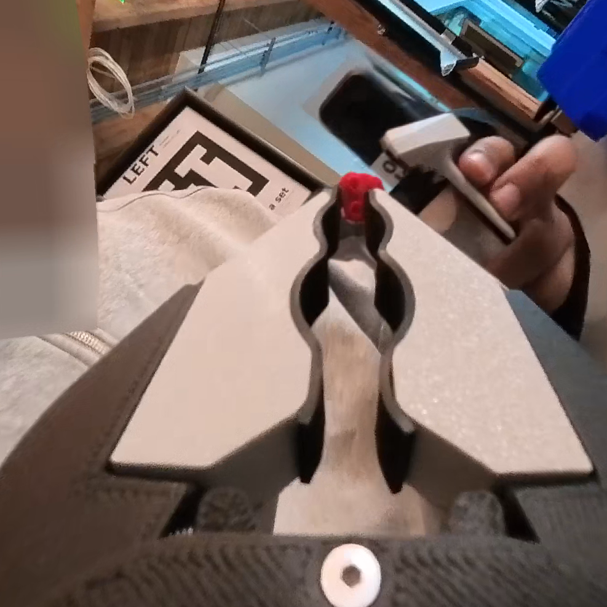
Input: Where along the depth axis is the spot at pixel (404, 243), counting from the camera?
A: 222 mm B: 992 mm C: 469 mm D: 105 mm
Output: D
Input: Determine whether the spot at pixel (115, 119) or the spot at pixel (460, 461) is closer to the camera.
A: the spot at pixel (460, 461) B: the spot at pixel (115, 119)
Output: A
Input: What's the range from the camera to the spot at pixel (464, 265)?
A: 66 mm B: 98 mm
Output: B
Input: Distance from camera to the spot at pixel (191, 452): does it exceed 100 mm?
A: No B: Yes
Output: A
